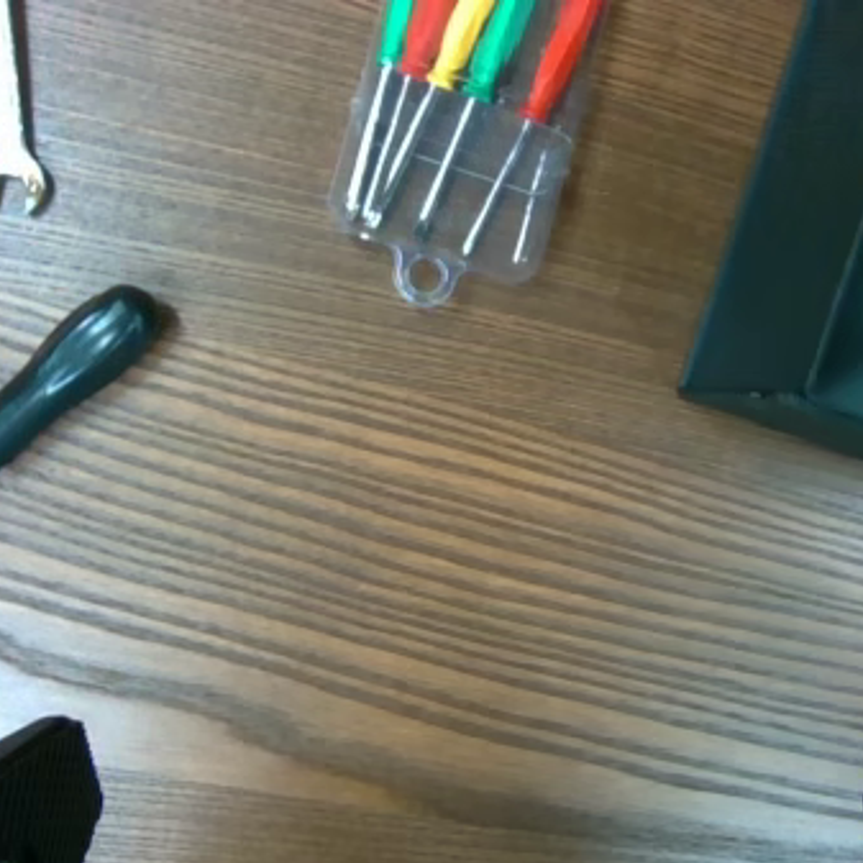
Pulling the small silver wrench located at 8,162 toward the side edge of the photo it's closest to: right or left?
left
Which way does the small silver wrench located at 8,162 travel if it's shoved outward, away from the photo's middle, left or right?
left
